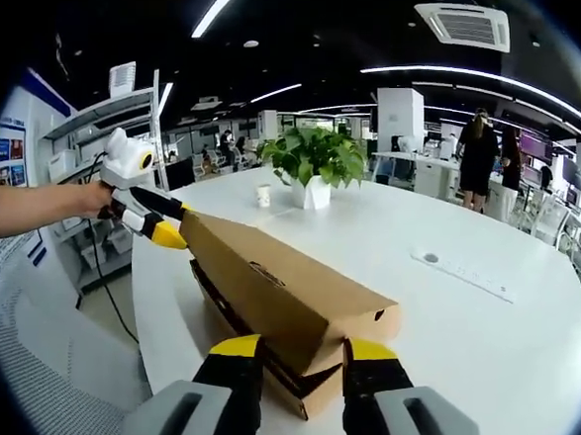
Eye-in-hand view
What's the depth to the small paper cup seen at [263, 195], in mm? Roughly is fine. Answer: 805 millimetres.
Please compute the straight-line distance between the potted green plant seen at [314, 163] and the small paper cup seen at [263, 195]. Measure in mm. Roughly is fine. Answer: 246 millimetres.
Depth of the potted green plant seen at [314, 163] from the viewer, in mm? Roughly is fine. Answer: 660 millimetres.
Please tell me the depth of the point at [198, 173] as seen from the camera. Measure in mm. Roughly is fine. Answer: 4944 millimetres.
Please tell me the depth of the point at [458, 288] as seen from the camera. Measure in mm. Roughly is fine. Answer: 311 millimetres.
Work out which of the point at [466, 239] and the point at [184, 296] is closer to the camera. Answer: The point at [184, 296].
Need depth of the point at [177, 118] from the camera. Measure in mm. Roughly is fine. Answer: 5382 millimetres.
